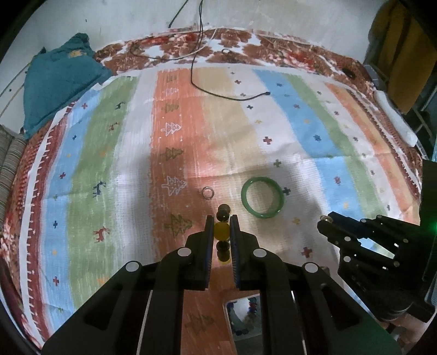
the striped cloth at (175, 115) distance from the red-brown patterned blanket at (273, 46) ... 64.5 centimetres
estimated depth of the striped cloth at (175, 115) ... 34.2 centimetres
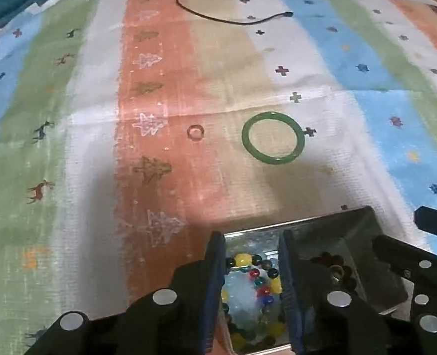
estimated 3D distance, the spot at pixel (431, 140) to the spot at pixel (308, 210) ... 23.8 centimetres
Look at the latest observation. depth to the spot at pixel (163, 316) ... 7.5 centimetres
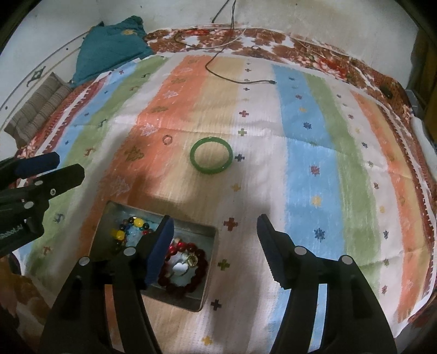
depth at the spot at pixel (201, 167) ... 27.2 centimetres
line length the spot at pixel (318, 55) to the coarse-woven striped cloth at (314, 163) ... 68.4 centimetres
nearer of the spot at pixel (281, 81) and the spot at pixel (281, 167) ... The spot at pixel (281, 167)
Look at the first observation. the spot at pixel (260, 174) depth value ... 29.3 centimetres
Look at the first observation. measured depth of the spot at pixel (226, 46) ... 54.3 centimetres
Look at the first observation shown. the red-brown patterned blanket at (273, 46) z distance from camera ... 58.0 centimetres
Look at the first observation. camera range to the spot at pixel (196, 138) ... 31.8 centimetres
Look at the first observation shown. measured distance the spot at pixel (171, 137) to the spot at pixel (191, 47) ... 49.8 centimetres
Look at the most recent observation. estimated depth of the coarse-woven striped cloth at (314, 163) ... 27.2 centimetres
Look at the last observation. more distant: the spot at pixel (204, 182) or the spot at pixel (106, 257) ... The spot at pixel (204, 182)
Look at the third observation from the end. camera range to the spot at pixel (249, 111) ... 36.8 centimetres
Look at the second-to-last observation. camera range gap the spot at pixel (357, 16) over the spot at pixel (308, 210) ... 23.9 centimetres
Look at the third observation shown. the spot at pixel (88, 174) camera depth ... 26.2 centimetres
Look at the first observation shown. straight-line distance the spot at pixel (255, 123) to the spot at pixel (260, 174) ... 13.1 centimetres
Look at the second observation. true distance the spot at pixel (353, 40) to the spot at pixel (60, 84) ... 50.2 centimetres
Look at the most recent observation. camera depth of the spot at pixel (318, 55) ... 52.5 centimetres
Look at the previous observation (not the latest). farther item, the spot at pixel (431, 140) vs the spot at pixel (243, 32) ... The spot at pixel (243, 32)
